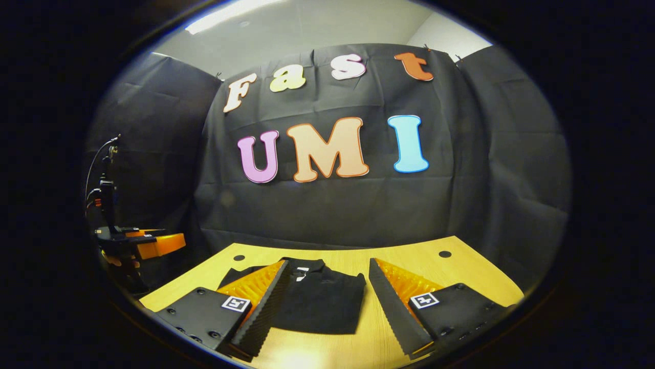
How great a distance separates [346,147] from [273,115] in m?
0.465

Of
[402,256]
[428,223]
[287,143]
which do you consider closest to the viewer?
[402,256]

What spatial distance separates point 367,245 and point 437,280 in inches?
16.39

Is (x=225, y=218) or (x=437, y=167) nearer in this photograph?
(x=437, y=167)

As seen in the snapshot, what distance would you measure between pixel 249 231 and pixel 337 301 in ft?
2.481

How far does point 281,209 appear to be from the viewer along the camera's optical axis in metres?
0.862

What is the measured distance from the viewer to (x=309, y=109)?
743mm

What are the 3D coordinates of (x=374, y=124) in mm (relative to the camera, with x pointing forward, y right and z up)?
(675, 226, 389)

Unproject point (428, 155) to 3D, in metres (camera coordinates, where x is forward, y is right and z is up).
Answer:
(0.628, 0.462, 0.227)

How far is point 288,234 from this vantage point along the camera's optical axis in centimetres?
87.5

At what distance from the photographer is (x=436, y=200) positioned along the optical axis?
25.40 inches

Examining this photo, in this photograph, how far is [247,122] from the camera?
0.838 m

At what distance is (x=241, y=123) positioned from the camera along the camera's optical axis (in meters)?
0.847

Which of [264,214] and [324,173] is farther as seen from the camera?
[264,214]

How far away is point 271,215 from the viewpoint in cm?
88.3

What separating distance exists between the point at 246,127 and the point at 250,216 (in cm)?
60.4

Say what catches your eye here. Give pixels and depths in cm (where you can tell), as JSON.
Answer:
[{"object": "folded garment", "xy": [317, 302], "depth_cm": 37.3}, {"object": "stand", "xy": [107, 205]}]

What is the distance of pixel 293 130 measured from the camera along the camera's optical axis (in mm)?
774
